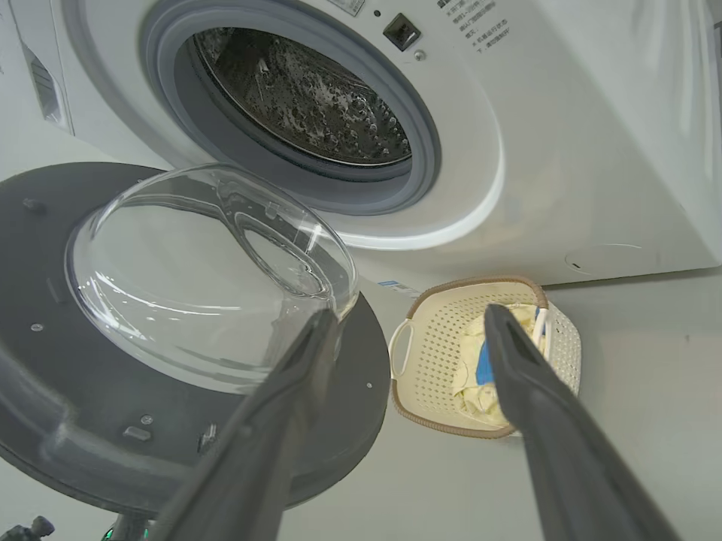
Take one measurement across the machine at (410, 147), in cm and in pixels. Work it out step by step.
True size ≈ 85.4 cm
Edge pixels: (99, 147), (720, 147)
Apparent size = 720 − 99 = 621 px
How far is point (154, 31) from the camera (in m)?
0.327
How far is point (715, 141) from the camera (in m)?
0.487
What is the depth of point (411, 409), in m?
0.587
